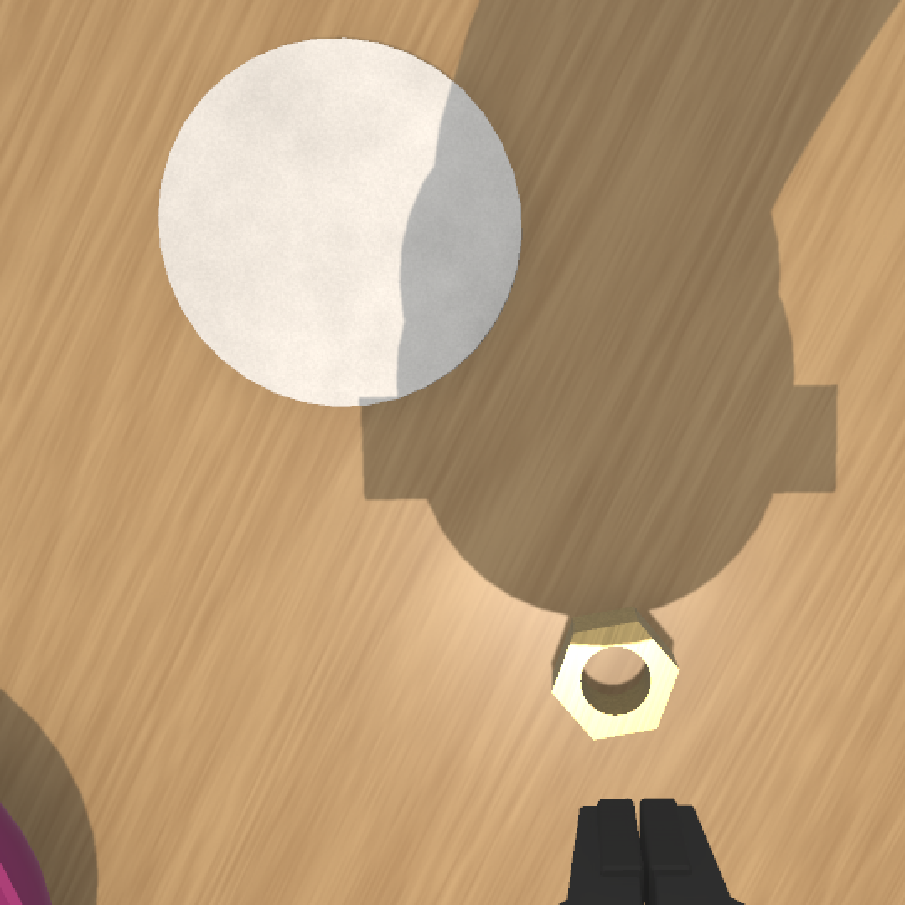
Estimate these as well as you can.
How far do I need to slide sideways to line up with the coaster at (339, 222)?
left by 78 millimetres
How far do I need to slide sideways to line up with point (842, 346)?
right by 68 millimetres
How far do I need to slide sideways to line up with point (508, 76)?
left by 30 millimetres
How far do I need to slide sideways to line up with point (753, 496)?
right by 42 millimetres
